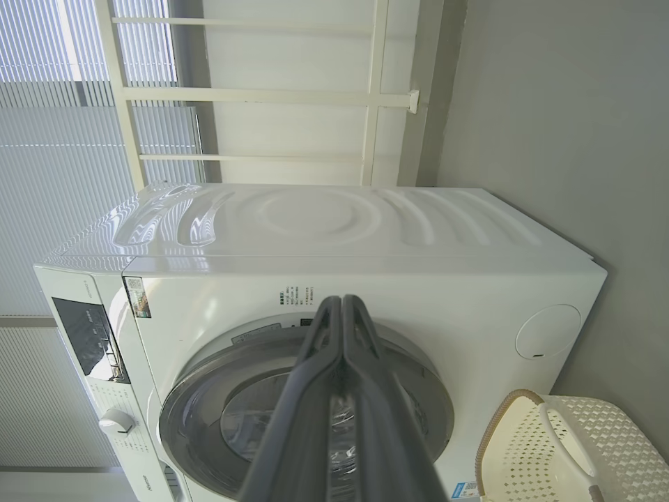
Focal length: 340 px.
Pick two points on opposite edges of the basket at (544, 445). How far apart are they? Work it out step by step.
Real size ~ 24.4 cm
Edge pixels: (483, 445), (653, 445)
Apparent size = 653 - 483 = 170 px
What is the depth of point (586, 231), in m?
0.526
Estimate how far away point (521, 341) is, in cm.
50.8
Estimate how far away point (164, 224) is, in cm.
54.1
